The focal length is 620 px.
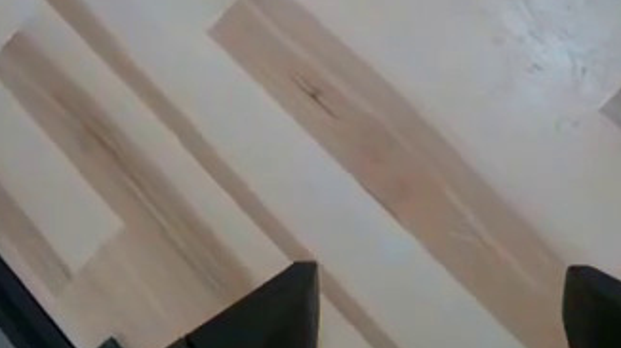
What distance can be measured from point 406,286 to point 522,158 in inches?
2.81

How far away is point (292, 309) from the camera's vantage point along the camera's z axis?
0.280ft

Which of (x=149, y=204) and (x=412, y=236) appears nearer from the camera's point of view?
(x=412, y=236)

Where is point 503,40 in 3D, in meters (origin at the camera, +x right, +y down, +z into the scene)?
(0.083, -0.057, 0.255)

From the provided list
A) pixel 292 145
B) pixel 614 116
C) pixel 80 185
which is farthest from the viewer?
pixel 80 185

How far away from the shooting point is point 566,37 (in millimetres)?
248

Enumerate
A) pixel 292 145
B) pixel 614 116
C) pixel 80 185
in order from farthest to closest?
pixel 80 185
pixel 292 145
pixel 614 116

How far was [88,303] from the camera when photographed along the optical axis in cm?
28.9

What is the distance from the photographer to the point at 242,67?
28.5 centimetres

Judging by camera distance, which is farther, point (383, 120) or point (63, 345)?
point (63, 345)

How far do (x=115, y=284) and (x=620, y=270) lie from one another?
0.709 ft

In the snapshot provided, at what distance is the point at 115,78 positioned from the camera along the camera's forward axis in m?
0.30

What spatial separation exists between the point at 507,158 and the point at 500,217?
0.03 metres

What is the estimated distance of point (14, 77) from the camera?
31.7cm

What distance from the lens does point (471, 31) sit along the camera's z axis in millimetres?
259

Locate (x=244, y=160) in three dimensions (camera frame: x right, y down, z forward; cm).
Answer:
(-2.8, -0.6, 27.9)

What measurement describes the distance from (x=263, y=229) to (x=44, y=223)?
106mm

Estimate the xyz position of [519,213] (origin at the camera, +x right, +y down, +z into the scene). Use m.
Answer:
(0.086, 0.016, 0.243)

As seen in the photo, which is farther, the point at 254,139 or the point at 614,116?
the point at 254,139

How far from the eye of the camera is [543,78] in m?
0.25

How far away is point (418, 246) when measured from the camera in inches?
9.95

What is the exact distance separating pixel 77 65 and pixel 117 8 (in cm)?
3.3

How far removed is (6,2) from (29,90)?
0.05 m
